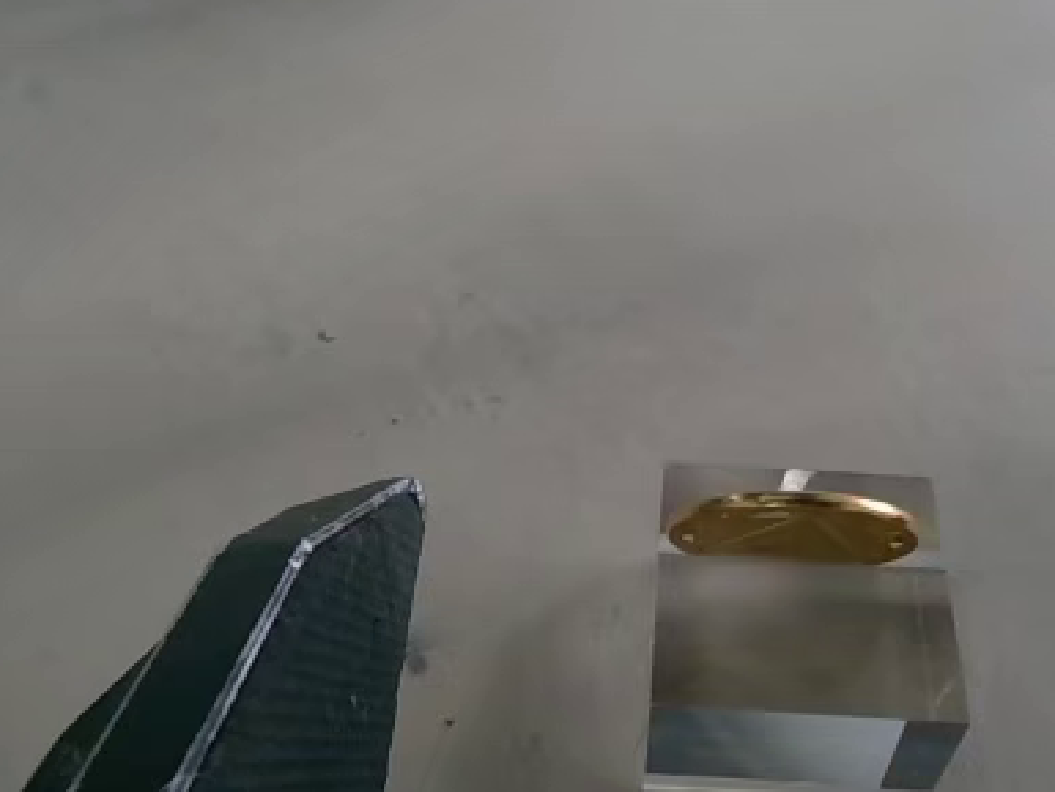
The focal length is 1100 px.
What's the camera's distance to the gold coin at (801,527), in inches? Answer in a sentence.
The estimated depth of the gold coin at (801,527) from the camera is 4.7 inches.
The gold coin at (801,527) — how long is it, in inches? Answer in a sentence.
At its longest, the gold coin at (801,527) measures roughly 1.0 inches.
